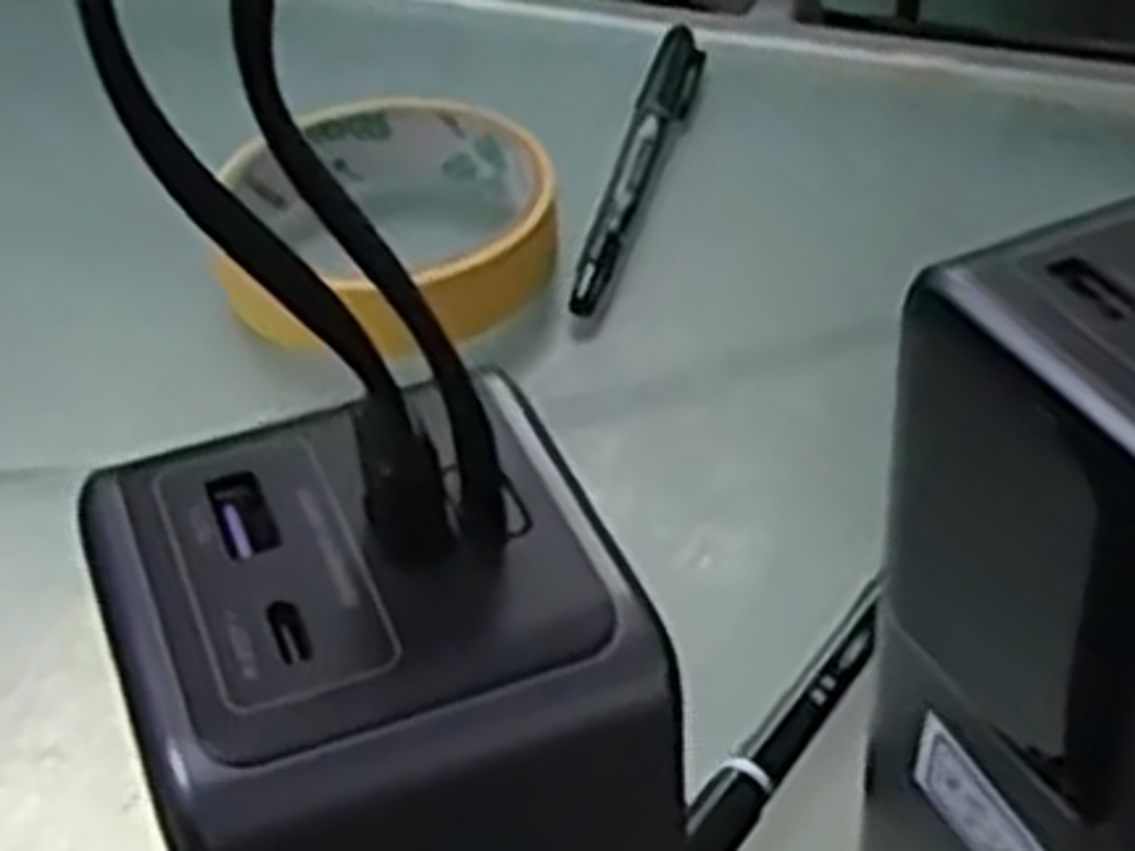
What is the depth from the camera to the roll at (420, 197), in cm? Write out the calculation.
Edges: (214, 260), (556, 260)
Actual size across the line of sight ≈ 8.5 cm
Apparent size = 556 - 214 = 342 px
Focal length ≈ 1770 px
Distance = focal length * actual size / apparent size = 1770 * 8.5 / 342 = 44.0 cm
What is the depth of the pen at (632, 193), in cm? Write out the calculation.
Edges: (693, 31), (576, 325)
Actual size across the line of sight ≈ 8.4 cm
Apparent size = sqrt((693 - 576)^2 + (325 - 31)^2) = 316 px
Distance = focal length * actual size / apparent size = 1770 * 8.4 / 316 = 47.1 cm
